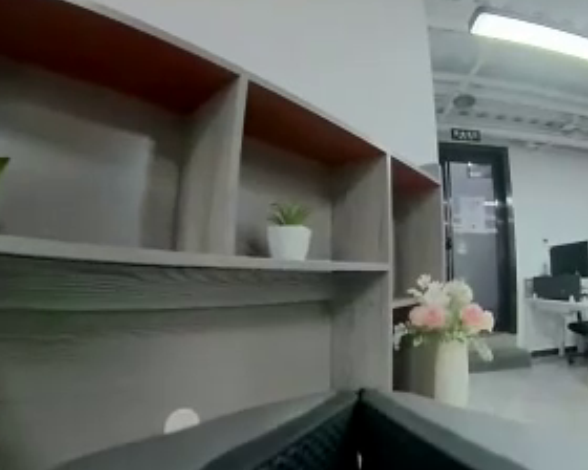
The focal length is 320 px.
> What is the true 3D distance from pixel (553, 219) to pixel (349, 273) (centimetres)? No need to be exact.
390
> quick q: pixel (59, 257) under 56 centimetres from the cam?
Yes.
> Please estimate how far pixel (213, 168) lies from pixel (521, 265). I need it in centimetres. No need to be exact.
385
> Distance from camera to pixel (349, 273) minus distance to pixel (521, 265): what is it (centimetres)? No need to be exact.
-248
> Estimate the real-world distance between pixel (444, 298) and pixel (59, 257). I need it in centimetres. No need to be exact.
59
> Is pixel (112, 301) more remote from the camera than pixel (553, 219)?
No.
